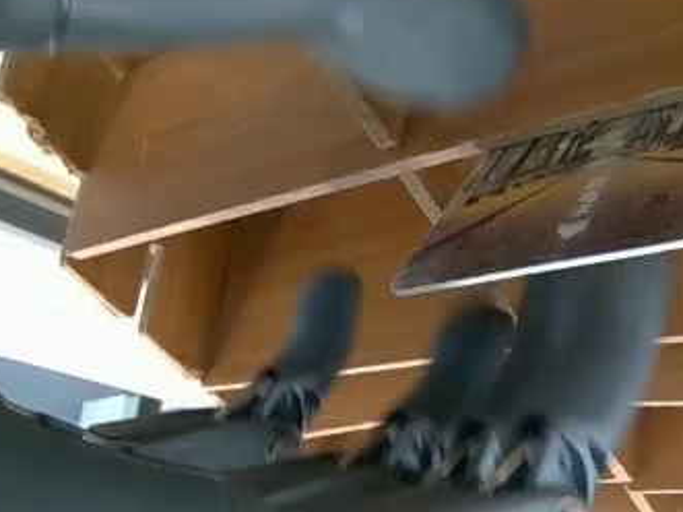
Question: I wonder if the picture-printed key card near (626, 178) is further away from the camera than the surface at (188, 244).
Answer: No.

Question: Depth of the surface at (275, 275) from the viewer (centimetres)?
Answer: About 24.8 centimetres.

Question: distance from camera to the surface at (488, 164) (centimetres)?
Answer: About 14.5 centimetres.

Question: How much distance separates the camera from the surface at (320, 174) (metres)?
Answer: About 0.171 metres.

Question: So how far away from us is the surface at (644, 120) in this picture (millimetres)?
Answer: About 126 millimetres.

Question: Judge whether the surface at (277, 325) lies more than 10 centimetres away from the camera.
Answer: Yes.

